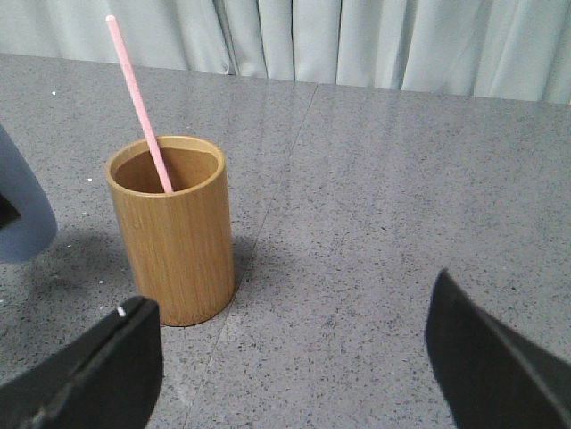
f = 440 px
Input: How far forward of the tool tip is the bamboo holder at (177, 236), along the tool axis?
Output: The bamboo holder at (177, 236) is 6.9in ahead.
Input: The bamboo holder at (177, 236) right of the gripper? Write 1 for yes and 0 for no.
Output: 0
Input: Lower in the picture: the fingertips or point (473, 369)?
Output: Point (473, 369) is lower in the picture.
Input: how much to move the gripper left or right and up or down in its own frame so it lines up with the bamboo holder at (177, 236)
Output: Go 3.0in to the left and 2.2in down.
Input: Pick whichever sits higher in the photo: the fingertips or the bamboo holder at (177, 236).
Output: The bamboo holder at (177, 236) is higher in the photo.
